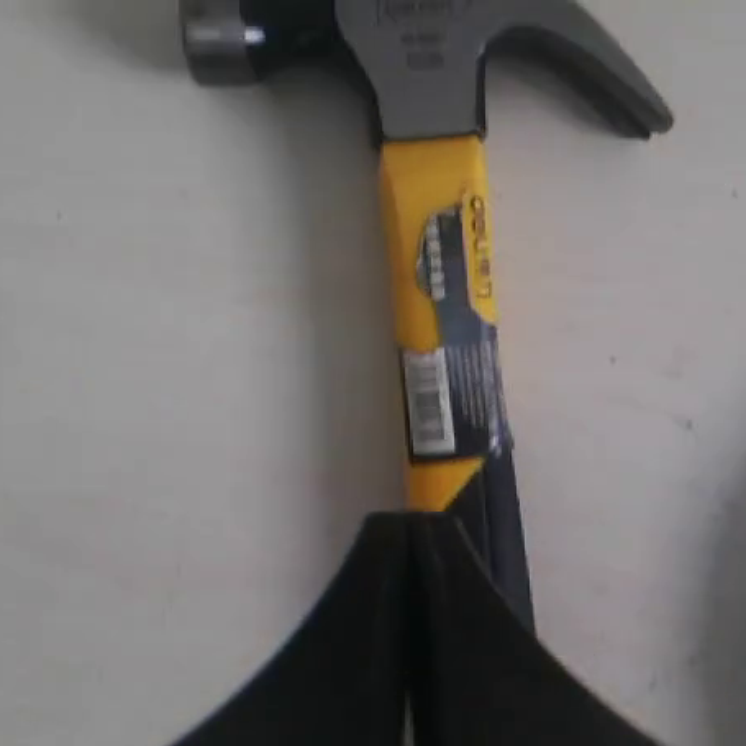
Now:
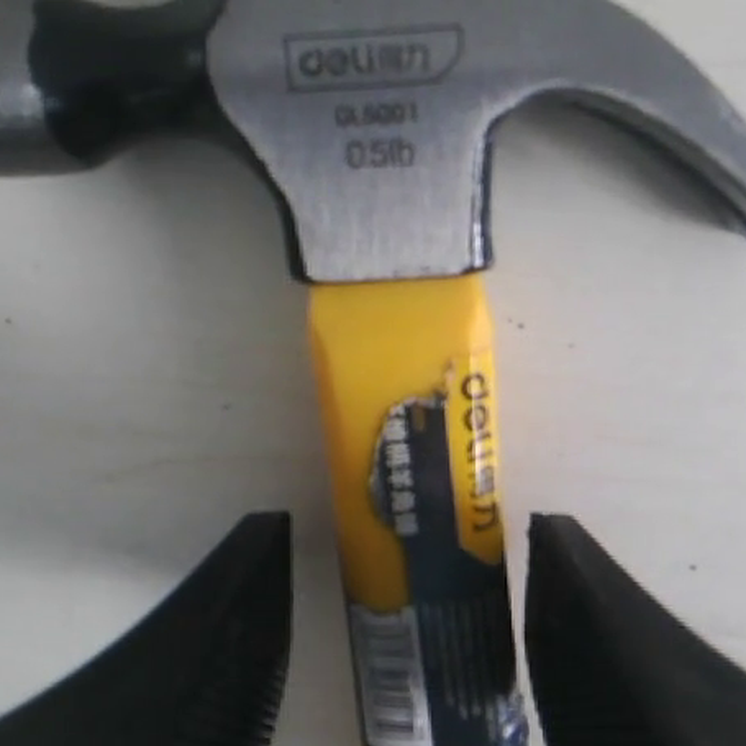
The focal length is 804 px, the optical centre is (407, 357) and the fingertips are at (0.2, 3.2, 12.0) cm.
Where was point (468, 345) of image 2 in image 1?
[473, 177]
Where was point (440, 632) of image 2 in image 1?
[458, 365]
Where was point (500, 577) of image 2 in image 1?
[494, 334]
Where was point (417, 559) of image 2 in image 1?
[444, 315]
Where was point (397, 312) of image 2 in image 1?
[433, 156]
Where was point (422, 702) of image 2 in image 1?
[448, 414]
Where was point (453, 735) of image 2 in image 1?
[467, 439]
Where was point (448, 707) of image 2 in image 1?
[464, 417]
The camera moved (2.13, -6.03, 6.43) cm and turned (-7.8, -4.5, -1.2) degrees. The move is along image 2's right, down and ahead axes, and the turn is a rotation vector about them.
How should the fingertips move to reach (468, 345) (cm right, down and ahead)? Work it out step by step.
Same point in image 1: (473, 177)
Lens distortion: small
With the camera's turn undone = (473, 177) rotated by (7.8, 4.5, 1.2) degrees = (546, 57)
Shift in y = 57 − 345 = -288 px
Pixels from centre = 57 − 357 = -300 px
Depth = (focal length × move down − pixels from centre × move ahead) / shift = (804 × (-6.03) − (-300) × 6.43) / (-288) = (-4848.12 − (-1929)) / (-288) = -2919.12 / (-288) = 10.1 cm
Right of the camera = (x − centre x) × depth / focal length = (468 − 407) × 10.1 / 804 = 0.8 cm
Down from the camera = (y − centre y) × depth / focal length = (345 − 357) × 10.1 / 804 = -0.2 cm
From the fingertips = (right, down, depth) − fingertips = (0.8, -0.2, 10.1) − (0.2, 3.2, 12.0) = (0.6, -3.4, -1.9) cm
Is that point where the fingertips would close? no
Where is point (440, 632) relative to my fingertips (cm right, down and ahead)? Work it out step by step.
Same point in image 1: (458, 365)
Lens distortion: small
With the camera's turn undone = (458, 365) rotated by (7.8, 4.5, 1.2) degrees = (524, 256)
Shift in y = 256 − 632 = -376 px
Pixels from centre = 256 − 357 = -101 px
Depth = (focal length × move down − pixels from centre × move ahead) / shift = (804 × (-6.03) − (-101) × 6.43) / (-376) = (-4848.12 − (-649.43)) / (-376) = -4198.69 / (-376) = 11.2 cm
Right of the camera = (x − centre x) × depth / focal length = (440 − 407) × 11.2 / 804 = 0.5 cm
Down from the camera = (y − centre y) × depth / focal length = (632 − 357) × 11.2 / 804 = 3.8 cm
From the fingertips = (right, down, depth) − fingertips = (0.5, 3.8, 11.2) − (0.2, 3.2, 12.0) = (0.3, 0.6, -0.8) cm
Is that point where the fingertips would close? yes
